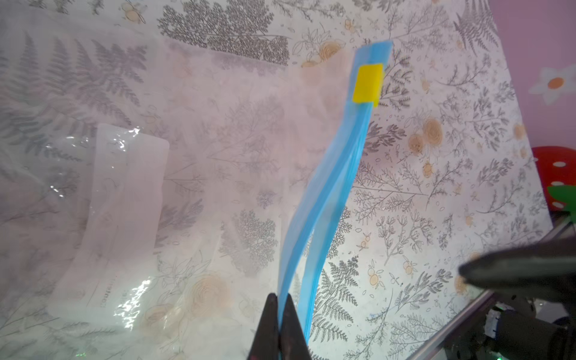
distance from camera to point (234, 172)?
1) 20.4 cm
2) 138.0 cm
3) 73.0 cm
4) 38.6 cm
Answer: 1)
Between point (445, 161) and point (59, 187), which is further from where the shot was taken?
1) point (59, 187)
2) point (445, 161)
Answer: 2)
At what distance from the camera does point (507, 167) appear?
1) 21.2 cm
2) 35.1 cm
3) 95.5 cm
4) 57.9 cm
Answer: 2)
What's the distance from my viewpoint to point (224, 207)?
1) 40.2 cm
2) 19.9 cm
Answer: 2)
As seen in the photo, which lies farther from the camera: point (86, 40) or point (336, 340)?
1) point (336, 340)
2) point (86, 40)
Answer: 1)
